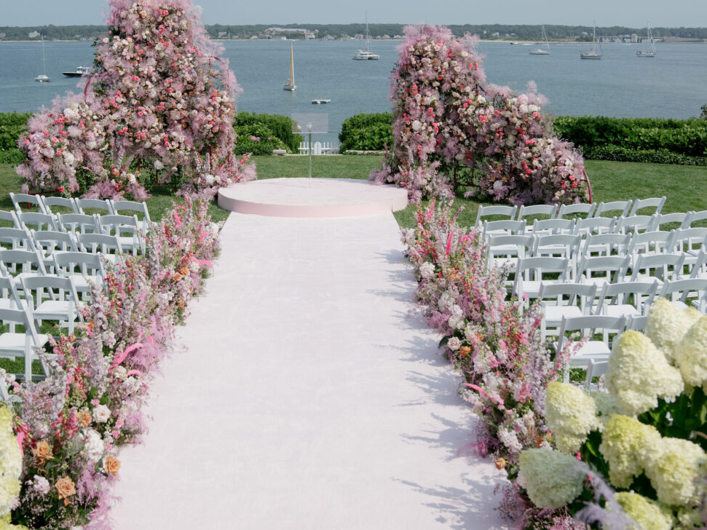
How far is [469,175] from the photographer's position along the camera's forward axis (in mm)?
16021

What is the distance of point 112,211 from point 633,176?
41.0 feet

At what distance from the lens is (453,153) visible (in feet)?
47.0

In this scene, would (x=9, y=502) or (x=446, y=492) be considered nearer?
(x=9, y=502)

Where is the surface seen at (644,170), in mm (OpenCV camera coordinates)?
(7032, -2282, 18364)

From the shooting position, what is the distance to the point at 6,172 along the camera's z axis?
17109 millimetres

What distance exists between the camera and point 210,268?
9.25 m

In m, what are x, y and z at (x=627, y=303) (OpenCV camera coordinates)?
(3.08, 0.43, 8.52)

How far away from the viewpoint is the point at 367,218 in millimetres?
12761

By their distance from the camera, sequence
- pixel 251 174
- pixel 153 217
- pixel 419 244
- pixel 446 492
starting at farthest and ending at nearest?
pixel 251 174
pixel 153 217
pixel 419 244
pixel 446 492

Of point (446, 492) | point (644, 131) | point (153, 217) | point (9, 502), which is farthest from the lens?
point (644, 131)

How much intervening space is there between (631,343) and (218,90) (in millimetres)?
12691

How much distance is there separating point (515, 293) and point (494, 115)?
7.07 metres

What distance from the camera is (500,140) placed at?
13788 mm

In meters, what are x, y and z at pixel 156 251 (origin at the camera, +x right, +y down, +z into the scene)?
(-1.99, -0.14, 7.44)

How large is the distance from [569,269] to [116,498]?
20.0 feet

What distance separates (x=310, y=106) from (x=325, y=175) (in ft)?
151

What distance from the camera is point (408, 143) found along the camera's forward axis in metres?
14.2

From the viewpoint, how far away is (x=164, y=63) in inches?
535

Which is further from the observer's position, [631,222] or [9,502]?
[631,222]

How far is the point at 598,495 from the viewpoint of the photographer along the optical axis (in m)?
2.49

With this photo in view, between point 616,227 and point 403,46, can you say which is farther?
point 403,46

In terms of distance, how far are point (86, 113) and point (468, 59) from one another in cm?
700
